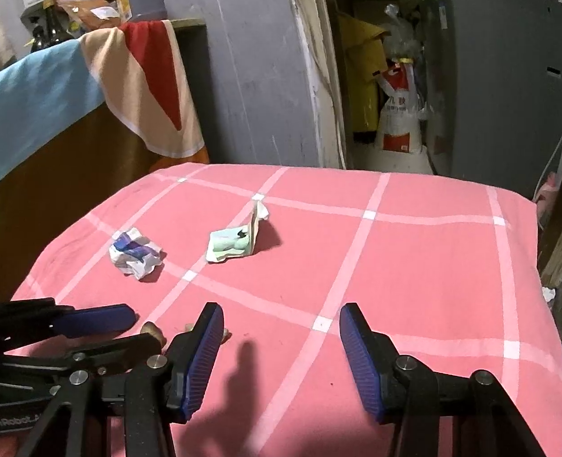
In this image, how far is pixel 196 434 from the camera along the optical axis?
0.10m

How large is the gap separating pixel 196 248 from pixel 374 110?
140.9 cm

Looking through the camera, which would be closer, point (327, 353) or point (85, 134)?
point (327, 353)

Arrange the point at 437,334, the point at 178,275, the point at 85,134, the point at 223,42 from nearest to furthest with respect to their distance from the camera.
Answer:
the point at 437,334
the point at 178,275
the point at 85,134
the point at 223,42

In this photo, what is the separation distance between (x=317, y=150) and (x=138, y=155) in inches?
15.25

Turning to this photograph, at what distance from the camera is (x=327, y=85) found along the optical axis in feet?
1.70

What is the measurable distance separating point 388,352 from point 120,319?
0.17m

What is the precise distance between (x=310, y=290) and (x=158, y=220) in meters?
0.17

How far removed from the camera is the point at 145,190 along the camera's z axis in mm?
299

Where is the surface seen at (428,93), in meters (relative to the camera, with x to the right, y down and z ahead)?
(0.715, -0.659, 1.091)

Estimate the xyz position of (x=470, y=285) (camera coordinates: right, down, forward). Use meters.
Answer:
(0.109, 0.032, 0.130)

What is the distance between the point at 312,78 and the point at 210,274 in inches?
18.80

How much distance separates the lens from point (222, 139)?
0.67 meters

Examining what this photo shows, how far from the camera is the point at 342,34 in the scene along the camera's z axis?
111.7cm

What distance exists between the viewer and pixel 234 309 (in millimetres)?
168

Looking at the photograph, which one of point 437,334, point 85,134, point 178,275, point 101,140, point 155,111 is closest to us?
point 437,334

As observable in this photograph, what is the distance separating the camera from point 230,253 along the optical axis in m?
0.21

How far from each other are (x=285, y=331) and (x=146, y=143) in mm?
399

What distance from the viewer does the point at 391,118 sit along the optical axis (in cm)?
128.8

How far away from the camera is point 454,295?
0.13 meters

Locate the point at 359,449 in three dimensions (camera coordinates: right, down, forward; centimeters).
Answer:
(3.4, 9.2, 8.5)

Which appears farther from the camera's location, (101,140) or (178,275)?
(101,140)

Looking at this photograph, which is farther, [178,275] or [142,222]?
[142,222]
